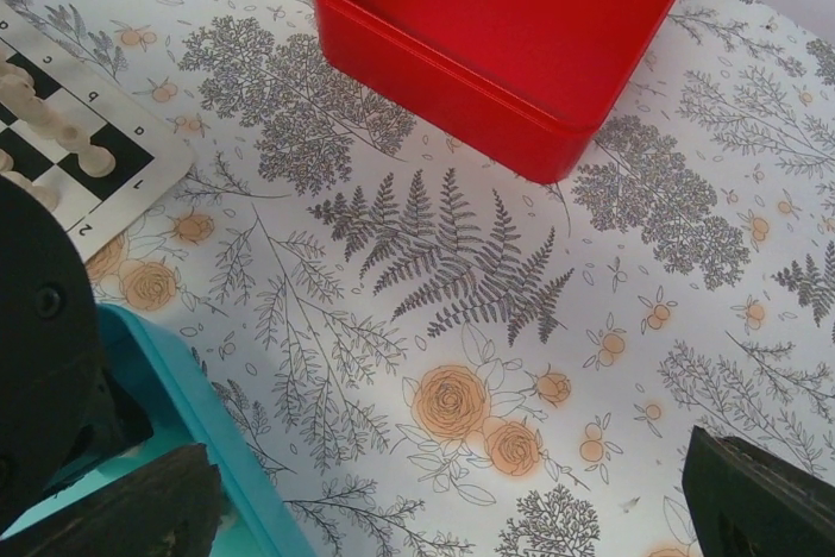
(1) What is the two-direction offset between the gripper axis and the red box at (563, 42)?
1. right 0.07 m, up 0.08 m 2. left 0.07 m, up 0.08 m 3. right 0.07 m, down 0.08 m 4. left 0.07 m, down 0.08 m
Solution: 1
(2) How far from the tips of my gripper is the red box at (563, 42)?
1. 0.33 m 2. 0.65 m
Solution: 1
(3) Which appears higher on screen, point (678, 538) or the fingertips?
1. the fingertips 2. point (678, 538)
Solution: 1
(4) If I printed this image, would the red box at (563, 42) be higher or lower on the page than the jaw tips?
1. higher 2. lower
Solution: 1
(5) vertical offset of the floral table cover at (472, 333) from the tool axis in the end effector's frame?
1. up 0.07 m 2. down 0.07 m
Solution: 2
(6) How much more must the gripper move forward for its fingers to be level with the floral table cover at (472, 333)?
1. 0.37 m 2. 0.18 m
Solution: 2
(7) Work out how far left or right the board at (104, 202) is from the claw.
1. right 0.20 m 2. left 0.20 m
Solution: 2
